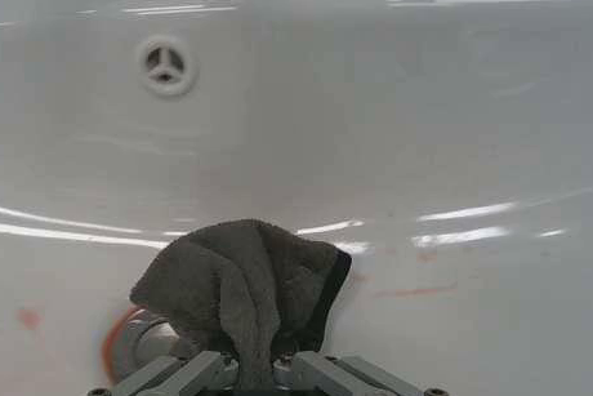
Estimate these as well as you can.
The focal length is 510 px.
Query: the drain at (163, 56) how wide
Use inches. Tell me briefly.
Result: Approximately 1.0 in.
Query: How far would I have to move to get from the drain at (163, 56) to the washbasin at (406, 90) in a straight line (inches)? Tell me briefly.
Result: It's about 4.2 in.
